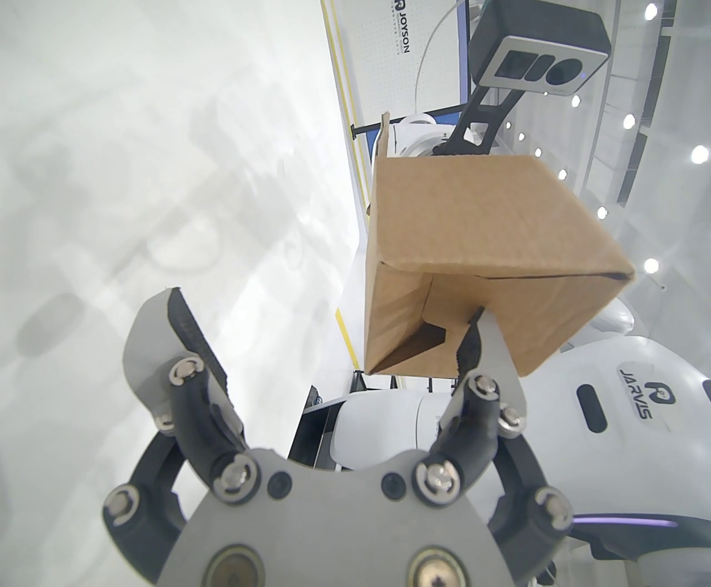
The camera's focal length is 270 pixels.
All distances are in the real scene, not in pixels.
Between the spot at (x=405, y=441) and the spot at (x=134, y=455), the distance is 43.1cm.
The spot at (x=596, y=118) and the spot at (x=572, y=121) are 55.2cm apart.
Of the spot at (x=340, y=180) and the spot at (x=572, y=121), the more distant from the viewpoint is the spot at (x=572, y=121).
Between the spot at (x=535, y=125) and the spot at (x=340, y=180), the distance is 666.1cm.
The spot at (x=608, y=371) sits 34.6cm from the camera.
